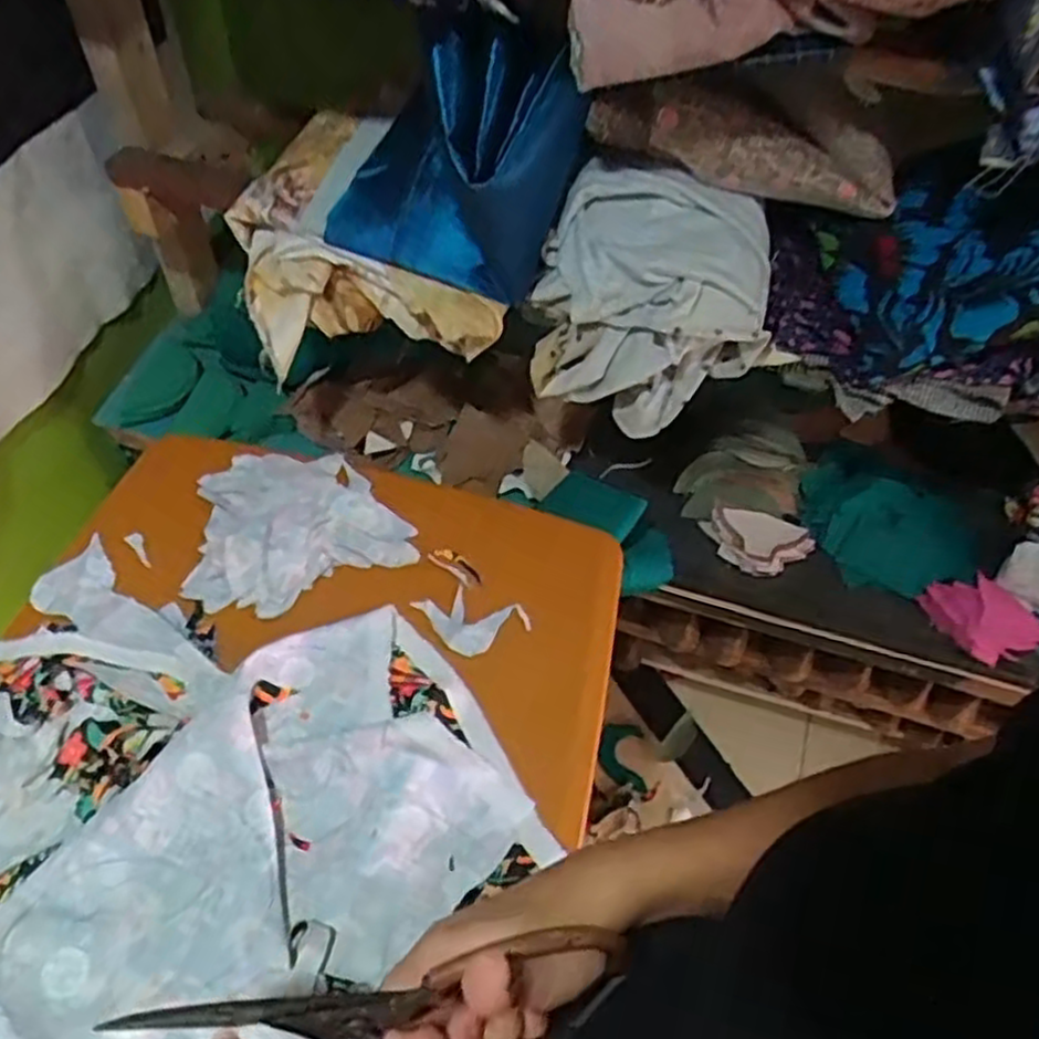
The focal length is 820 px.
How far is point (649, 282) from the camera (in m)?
0.625
